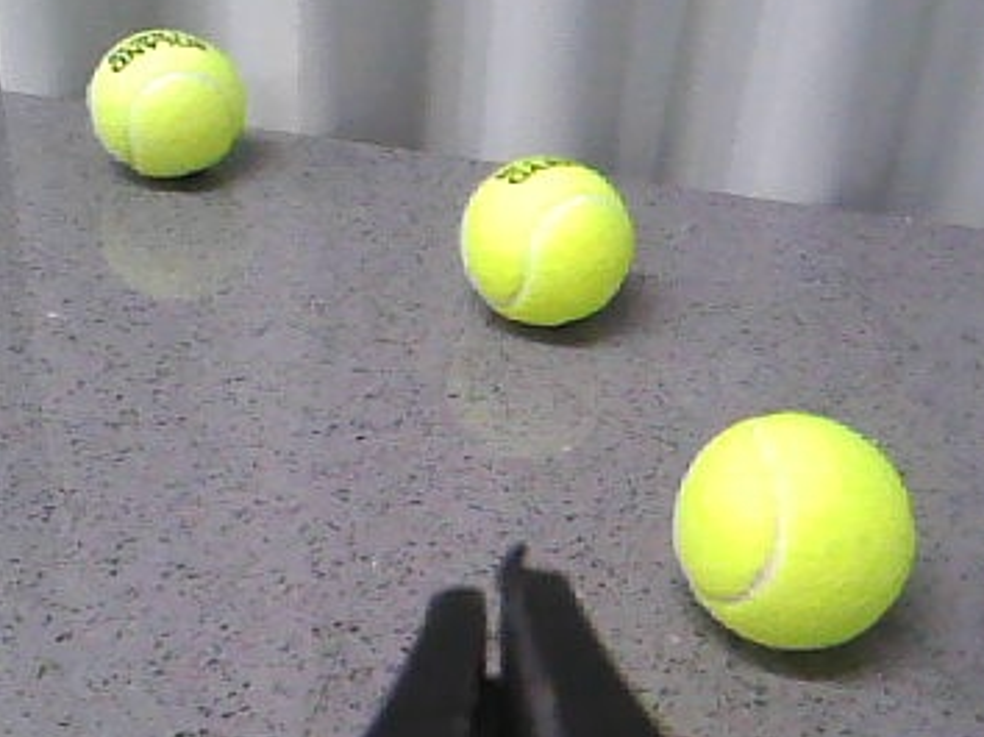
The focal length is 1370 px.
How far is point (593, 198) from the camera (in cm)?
51.9
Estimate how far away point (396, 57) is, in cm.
69.4
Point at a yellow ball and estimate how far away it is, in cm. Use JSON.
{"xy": [793, 521], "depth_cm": 36.9}
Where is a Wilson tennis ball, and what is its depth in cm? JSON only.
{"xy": [162, 95], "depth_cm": 59.8}
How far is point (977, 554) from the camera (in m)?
0.445
